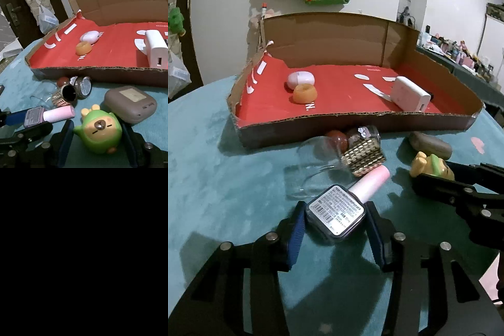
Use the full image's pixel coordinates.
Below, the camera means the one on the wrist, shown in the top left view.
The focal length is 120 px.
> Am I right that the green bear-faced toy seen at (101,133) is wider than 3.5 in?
No.
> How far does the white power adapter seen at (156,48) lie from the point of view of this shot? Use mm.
127 mm.
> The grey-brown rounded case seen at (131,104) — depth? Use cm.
10.2 cm.
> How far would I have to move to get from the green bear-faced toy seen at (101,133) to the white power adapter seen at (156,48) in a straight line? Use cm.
11.6 cm.
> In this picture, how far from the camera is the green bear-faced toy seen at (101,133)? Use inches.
3.8 in.
